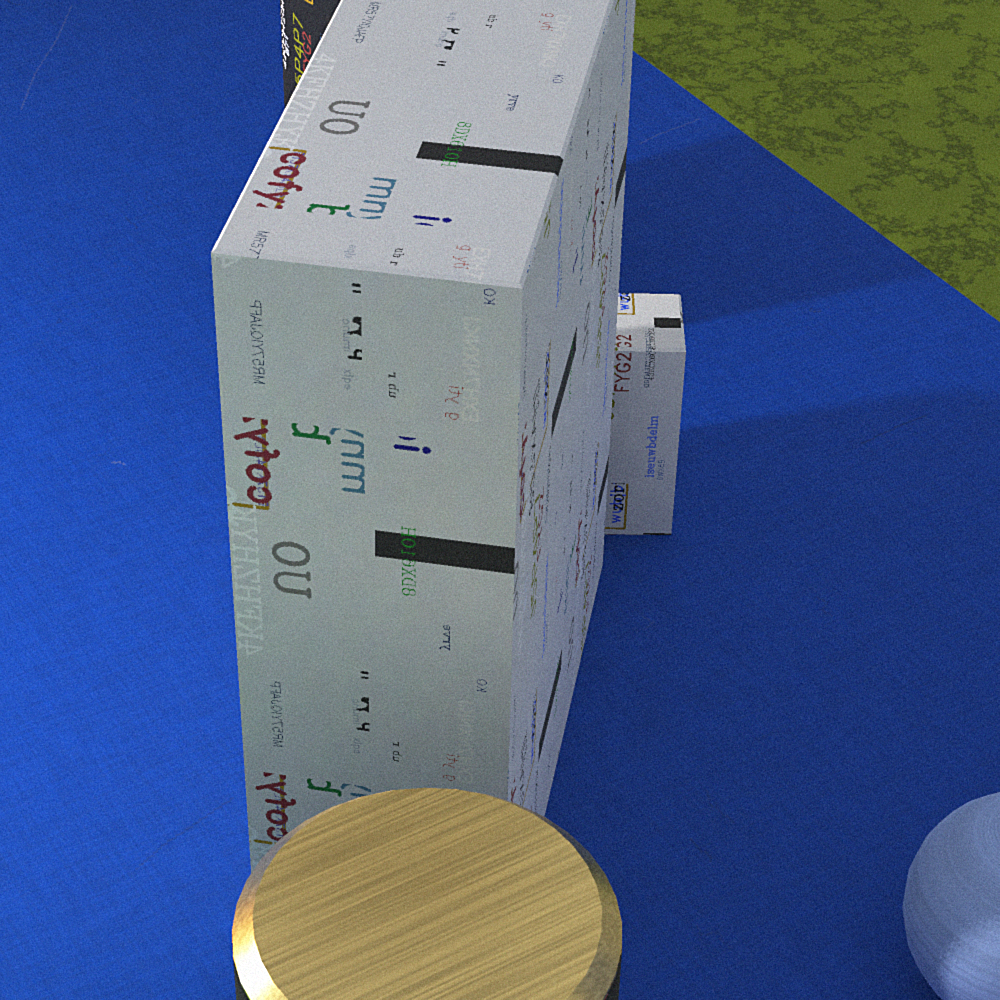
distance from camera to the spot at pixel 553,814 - 24.8 inches
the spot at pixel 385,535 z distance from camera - 19.5 inches
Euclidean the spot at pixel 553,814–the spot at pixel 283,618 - 5.5 inches
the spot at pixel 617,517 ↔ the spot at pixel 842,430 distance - 3.6 inches
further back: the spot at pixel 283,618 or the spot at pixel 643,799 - the spot at pixel 643,799
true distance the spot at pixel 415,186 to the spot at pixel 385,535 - 2.8 inches
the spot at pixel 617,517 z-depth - 28.2 inches
